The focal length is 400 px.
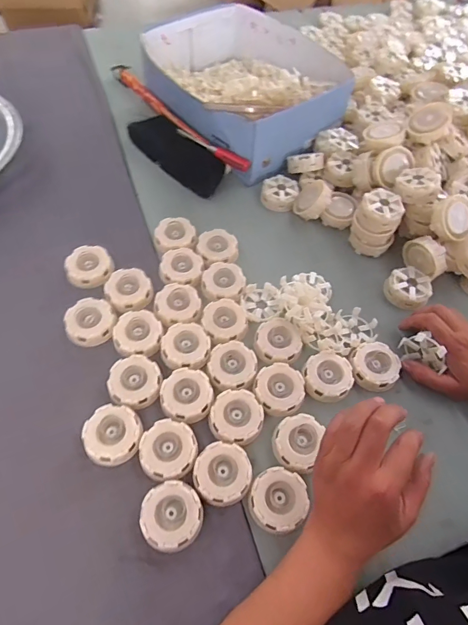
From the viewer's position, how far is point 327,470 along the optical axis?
36.9 centimetres

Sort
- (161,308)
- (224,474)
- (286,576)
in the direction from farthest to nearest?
(161,308)
(224,474)
(286,576)

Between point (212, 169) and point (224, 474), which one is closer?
point (224, 474)

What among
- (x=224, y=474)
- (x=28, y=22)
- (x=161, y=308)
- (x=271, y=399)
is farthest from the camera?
(x=28, y=22)

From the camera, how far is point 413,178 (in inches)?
23.02

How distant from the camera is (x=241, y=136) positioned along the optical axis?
62.2 cm

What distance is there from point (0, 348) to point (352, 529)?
52.8cm

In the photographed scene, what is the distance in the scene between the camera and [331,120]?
70.4cm

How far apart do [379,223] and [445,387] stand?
24.4 centimetres

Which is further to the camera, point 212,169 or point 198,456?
point 212,169

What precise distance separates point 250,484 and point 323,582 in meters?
0.111

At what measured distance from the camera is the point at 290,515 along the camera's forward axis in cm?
40.9

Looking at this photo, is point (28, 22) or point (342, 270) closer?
point (342, 270)

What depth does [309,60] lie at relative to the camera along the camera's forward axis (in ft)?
2.453

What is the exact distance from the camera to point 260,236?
66.5cm

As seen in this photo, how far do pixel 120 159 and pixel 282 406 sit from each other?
1.657 ft

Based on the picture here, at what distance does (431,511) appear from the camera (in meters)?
0.441

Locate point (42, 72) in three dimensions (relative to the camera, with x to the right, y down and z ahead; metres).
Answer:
(-0.376, -0.471, 0.785)

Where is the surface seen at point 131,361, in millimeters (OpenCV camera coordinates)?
(-124, 59, 483)

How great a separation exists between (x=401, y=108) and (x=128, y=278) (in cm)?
58.8

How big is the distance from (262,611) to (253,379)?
22.7 cm

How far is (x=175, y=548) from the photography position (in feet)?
1.274

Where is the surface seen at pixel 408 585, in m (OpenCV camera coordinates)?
(0.147, 0.229, 0.337)
